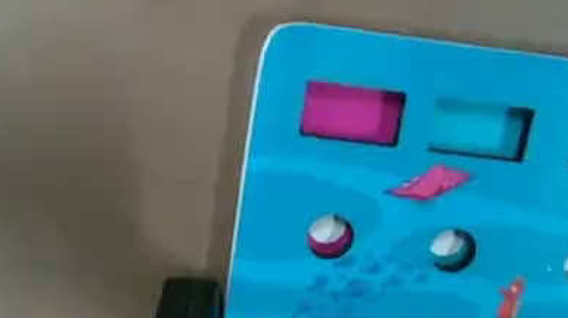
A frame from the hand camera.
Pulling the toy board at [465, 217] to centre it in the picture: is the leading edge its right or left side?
left
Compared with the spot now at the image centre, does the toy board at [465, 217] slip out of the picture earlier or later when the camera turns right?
later
